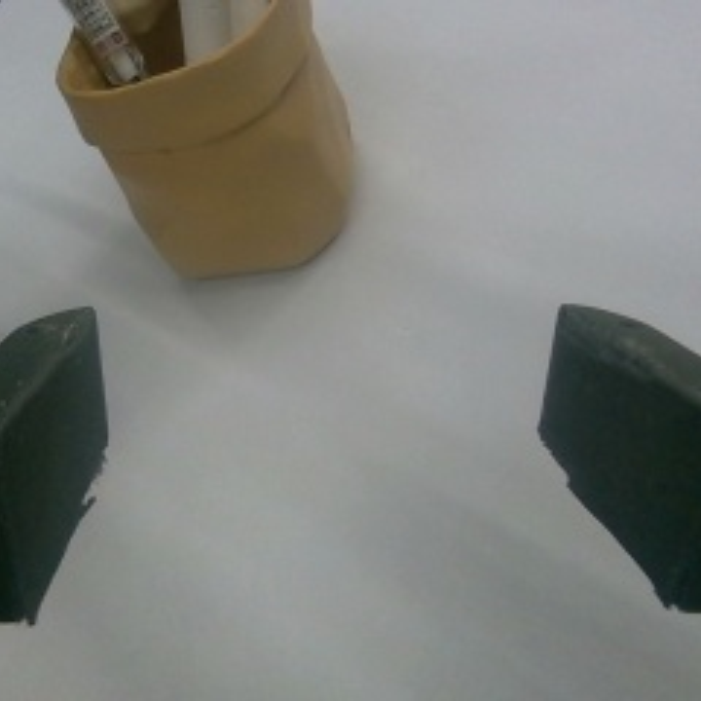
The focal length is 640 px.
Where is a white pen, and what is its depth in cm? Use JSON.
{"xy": [115, 51], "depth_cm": 17.5}
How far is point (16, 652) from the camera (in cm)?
16.1
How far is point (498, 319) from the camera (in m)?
0.17
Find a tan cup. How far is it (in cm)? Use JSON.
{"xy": [223, 138], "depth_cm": 16.0}
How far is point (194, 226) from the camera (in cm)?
18.6
